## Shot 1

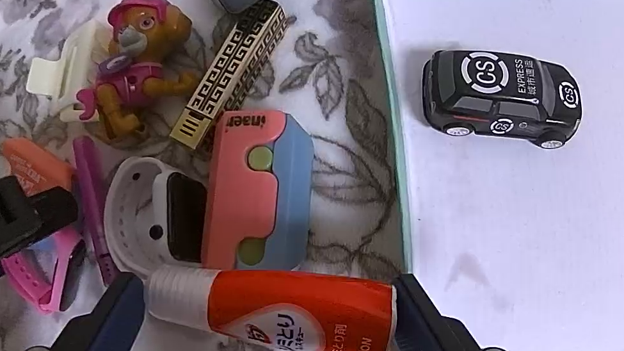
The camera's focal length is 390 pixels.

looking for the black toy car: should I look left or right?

Right

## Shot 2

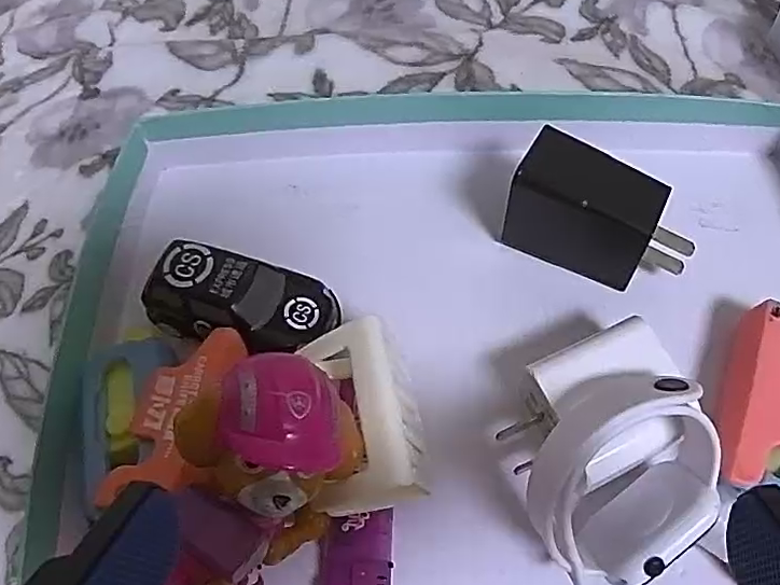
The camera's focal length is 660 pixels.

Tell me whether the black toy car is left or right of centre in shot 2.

Left

